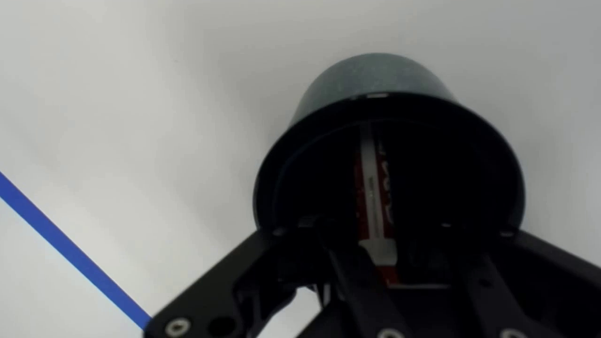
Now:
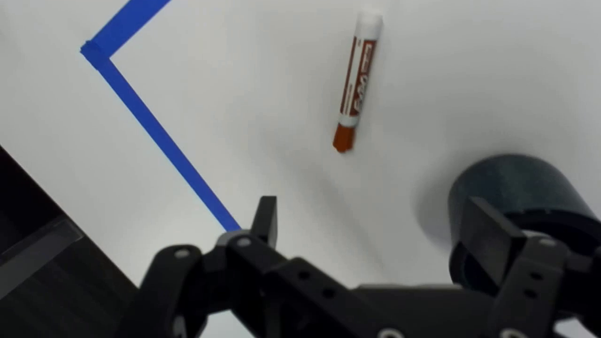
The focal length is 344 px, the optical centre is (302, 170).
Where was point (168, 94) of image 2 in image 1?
out of view
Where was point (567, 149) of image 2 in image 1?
[451, 48]
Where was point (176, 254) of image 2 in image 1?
on the gripper
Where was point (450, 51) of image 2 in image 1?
out of view
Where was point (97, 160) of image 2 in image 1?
out of view
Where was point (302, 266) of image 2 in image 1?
on the gripper
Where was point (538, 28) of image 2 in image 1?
out of view
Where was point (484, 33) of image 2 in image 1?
out of view
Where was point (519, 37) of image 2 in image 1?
out of view
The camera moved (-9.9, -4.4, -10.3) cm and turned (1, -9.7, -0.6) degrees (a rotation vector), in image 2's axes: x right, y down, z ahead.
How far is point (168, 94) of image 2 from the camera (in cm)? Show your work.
Same point in image 1: out of view, so can't triangulate
Estimated depth ~ 35.5 cm
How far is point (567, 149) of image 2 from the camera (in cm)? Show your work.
Same point in image 1: (451, 48)
Lens distortion: small
With the camera's turn undone = (451, 48) rotated by (-1, 9.7, 0.6) degrees = (527, 45)
Disparity in y = 45 - 149 = -104 px
Pixels from centre = 45 - 170 = -125 px
Depth = (focal length * move down - pixels from centre * move ahead) / disparity = (344 * (-4.4) - (-125) * (-10.3)) / (-104) = (-1513.6 - 1287.5) / (-104) = -2801.1 / (-104) = 26.9 cm
